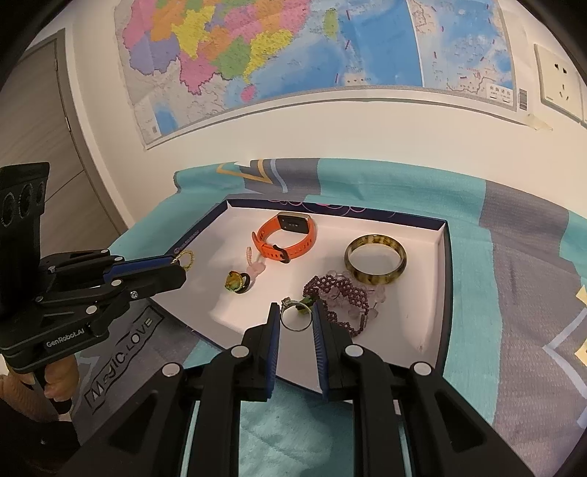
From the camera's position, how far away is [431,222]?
19.9cm

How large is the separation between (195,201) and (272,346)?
0.434m

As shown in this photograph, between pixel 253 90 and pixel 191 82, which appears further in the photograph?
pixel 191 82

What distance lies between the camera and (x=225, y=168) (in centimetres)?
43.4

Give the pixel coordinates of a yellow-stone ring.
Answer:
(235,281)

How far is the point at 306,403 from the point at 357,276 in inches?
4.55

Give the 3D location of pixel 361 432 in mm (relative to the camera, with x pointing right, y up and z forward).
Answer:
(18, -48, 44)

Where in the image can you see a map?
(294,48)

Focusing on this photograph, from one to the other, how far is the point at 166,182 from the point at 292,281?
2.185 feet

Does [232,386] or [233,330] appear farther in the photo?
[233,330]

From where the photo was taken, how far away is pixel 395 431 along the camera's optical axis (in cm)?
4.2

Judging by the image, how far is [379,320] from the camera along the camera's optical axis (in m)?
0.166

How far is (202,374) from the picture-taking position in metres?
0.071

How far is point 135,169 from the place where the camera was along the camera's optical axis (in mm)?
717

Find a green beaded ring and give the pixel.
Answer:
(185, 259)

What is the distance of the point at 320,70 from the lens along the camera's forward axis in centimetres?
23.8

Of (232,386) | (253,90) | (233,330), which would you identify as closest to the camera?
(232,386)

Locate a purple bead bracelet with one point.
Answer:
(343, 294)

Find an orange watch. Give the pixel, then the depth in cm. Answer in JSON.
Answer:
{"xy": [288, 237], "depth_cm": 26.9}

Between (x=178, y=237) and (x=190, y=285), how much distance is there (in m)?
0.134

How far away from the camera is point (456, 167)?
23.3 centimetres

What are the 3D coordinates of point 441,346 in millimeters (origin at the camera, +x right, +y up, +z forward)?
(96, -61, 115)

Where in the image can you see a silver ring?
[295, 317]
